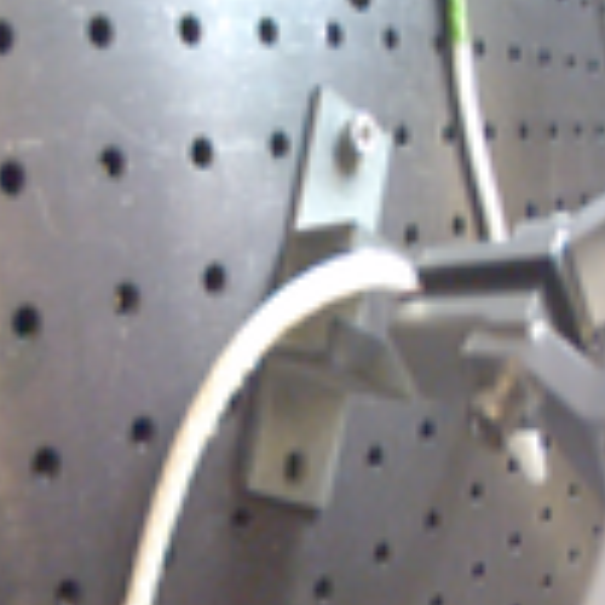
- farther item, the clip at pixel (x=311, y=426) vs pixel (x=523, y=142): Pixel (x=523, y=142).
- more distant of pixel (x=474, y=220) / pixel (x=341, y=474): Pixel (x=474, y=220).
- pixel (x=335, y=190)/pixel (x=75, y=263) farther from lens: Pixel (x=335, y=190).
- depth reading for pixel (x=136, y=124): 14.4 centimetres.
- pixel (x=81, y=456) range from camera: 13.5 centimetres.
